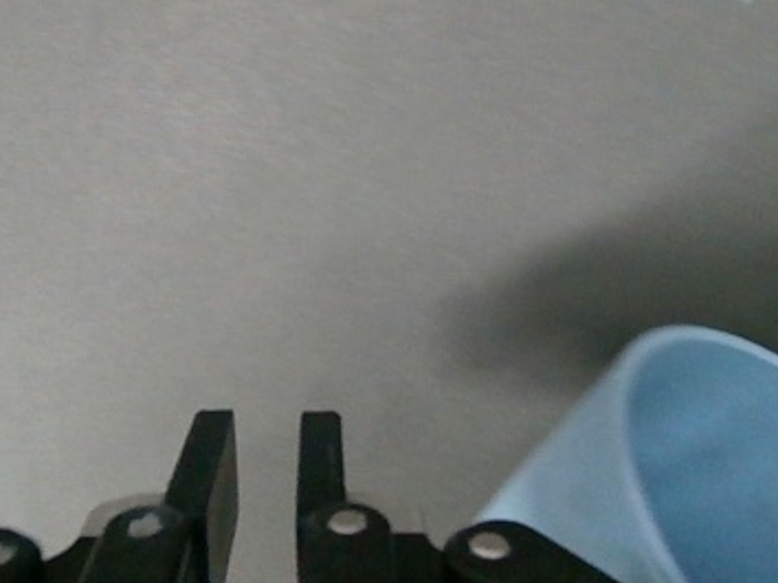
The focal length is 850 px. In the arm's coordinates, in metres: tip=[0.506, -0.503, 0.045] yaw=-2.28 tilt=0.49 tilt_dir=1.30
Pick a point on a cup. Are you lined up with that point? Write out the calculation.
Cup: pixel (713, 476)
Where the gripper would land: (370, 375)
Offset right in the image ~ 0.077 m
Offset up in the image ~ -0.002 m
Image right, in the arm's axes = (cos(yaw), sin(yaw)) = (cos(-2.28), sin(-2.28)) = (-0.651, -0.759)
Image up, in the arm's axes = (-sin(yaw), cos(yaw)) = (0.759, -0.651)
Move = offset right * image right + offset up * image up = 0.077 * (-0.651, -0.759) + (-0.002) * (0.759, -0.651) = (-0.052, -0.057) m
New position = tip + move = (0.506, -0.503) + (-0.052, -0.057) = (0.454, -0.560) m
Distance to move = sqrt((-0.052)**2 + (-0.057)**2) = 0.077 m
Lined up (within 0.02 m)? 0.077 >= 0.02, so no
